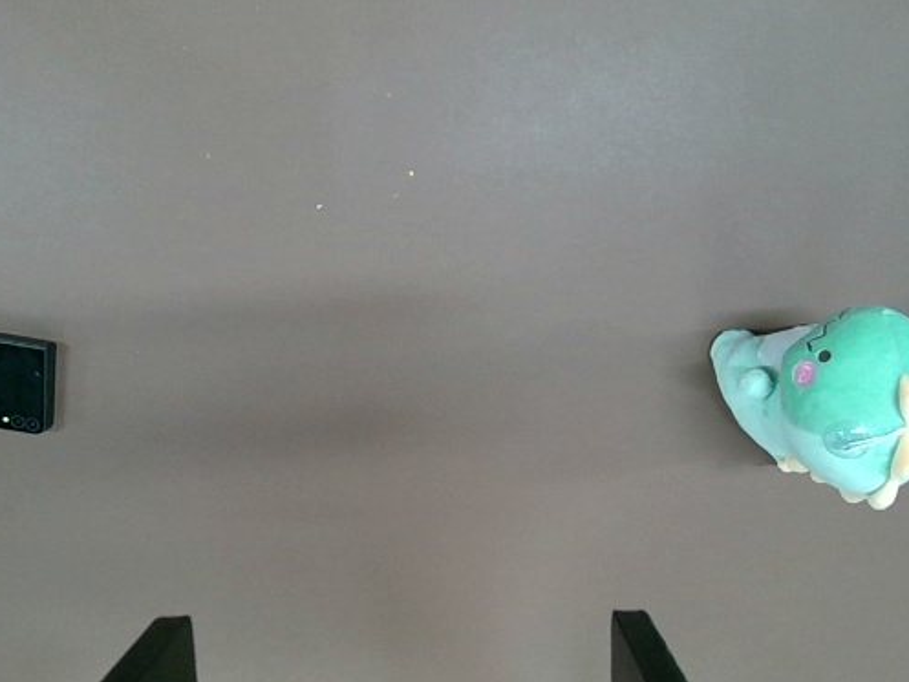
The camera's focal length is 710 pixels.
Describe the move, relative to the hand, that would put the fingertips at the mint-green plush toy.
right by 26.3cm, up by 0.9cm and forward by 28.0cm
